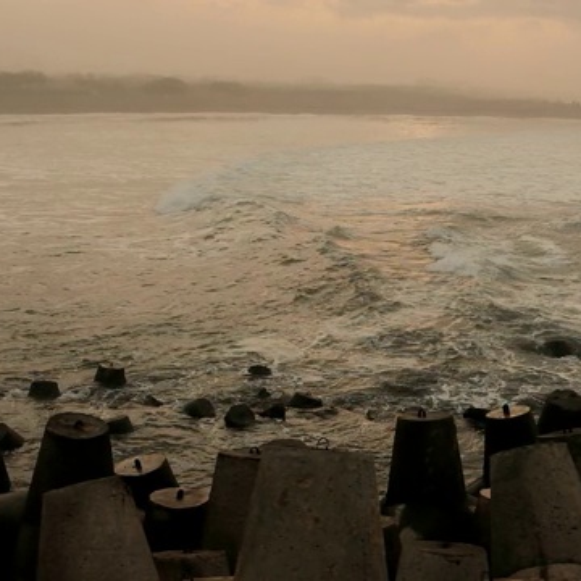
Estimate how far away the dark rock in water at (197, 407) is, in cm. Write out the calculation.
Endpoints: (182, 409), (215, 407)
Real size ≈ 36.1 cm
Apparent size = √((215 - 182)² + (409 - 407)²) = 33 px
Focal length ≈ 890 px
Depth = focal length × real size / apparent size = 890 × 36.1 / 33 = 973.6 cm
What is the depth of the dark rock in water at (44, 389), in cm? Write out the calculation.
Endpoints: (28, 391), (60, 391)
Real size ≈ 37.3 cm
Apparent size = 60 - 28 = 32 px
Depth = focal length × real size / apparent size = 890 × 37.3 / 32 = 1037.4 cm
